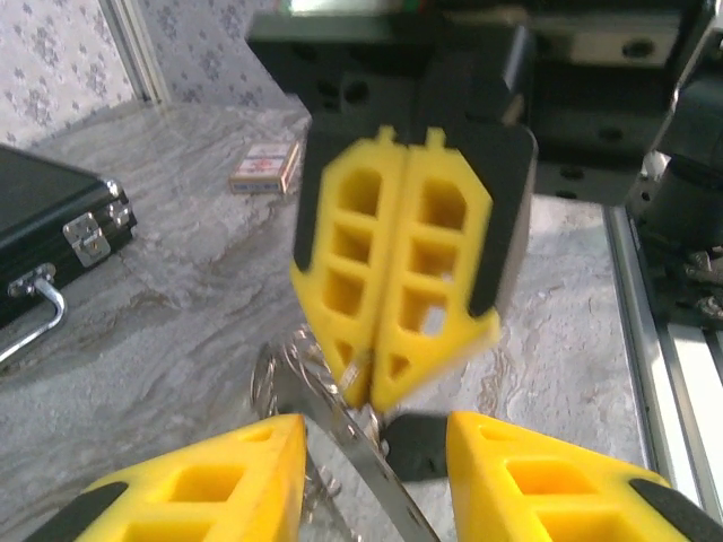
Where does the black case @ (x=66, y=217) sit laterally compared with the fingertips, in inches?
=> Left 9.6 inches.
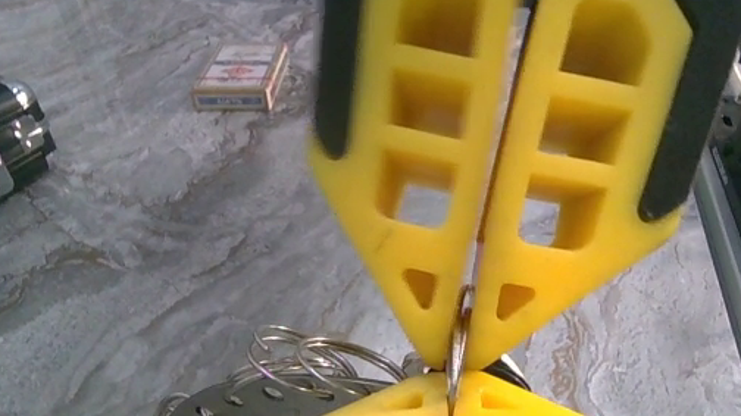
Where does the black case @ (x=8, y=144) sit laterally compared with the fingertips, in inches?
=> Left 10.1 inches.
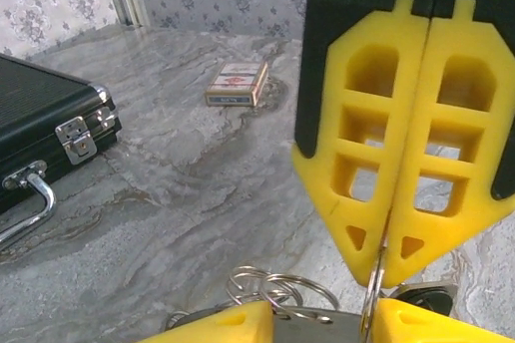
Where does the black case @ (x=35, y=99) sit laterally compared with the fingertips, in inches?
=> Left 10.1 inches.
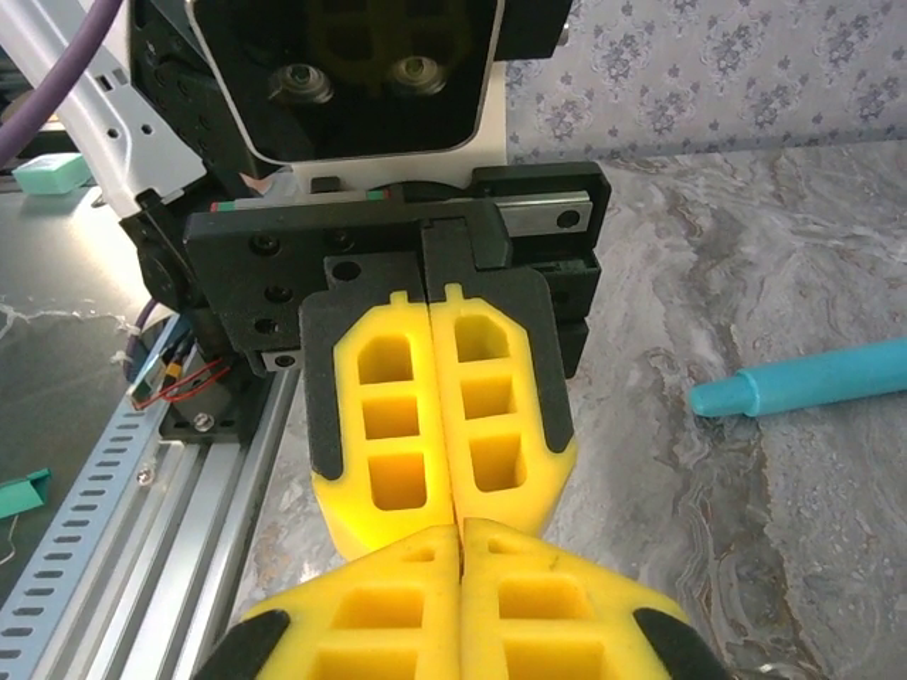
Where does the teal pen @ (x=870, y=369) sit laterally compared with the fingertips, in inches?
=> Right 10.4 inches.
